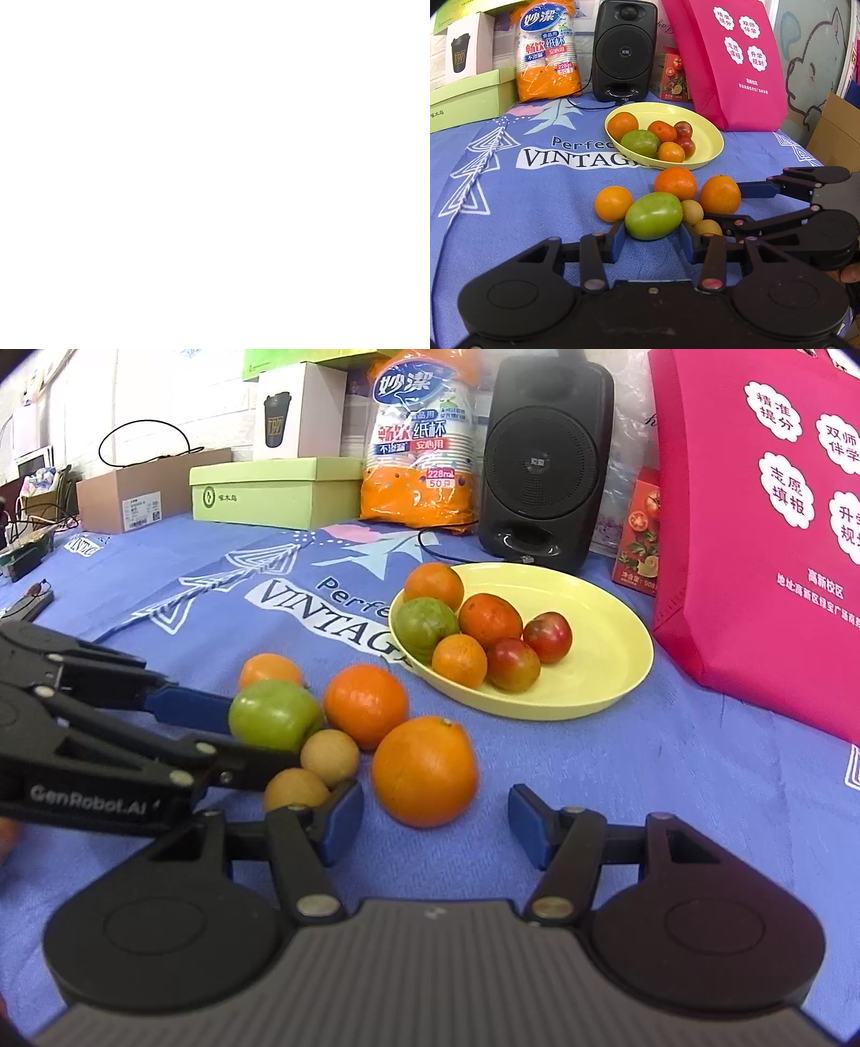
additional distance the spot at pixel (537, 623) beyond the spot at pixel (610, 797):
2.8 inches
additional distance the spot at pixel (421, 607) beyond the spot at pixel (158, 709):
3.4 inches
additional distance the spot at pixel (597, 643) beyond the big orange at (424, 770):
5.3 inches
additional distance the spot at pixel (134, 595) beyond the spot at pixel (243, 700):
5.6 inches
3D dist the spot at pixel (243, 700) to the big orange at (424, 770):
3.3 inches
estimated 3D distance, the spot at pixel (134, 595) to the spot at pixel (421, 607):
11.6 inches
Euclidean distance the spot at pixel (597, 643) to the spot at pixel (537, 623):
2.6 inches
